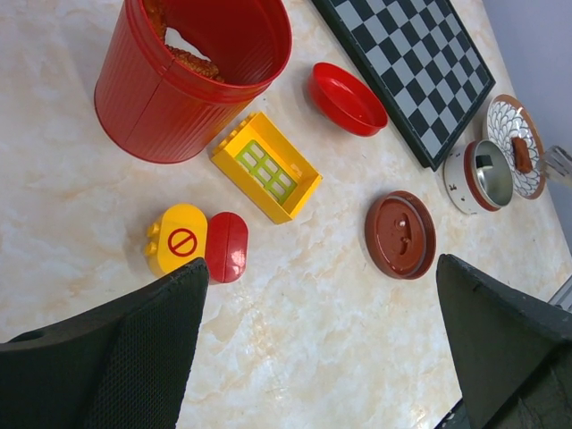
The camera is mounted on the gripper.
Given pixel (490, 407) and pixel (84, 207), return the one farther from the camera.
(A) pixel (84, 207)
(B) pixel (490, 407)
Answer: (A)
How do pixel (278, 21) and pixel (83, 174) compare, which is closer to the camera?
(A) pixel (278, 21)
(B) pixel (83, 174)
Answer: (A)
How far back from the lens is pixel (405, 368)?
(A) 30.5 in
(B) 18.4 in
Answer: (B)
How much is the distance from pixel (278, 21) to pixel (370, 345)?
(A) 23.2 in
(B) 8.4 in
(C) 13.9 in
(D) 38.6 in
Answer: (C)
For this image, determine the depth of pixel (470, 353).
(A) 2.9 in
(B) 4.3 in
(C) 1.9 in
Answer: (B)
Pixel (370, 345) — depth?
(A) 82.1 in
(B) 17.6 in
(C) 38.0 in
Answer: (B)
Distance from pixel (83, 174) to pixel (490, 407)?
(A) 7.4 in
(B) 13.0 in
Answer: (B)
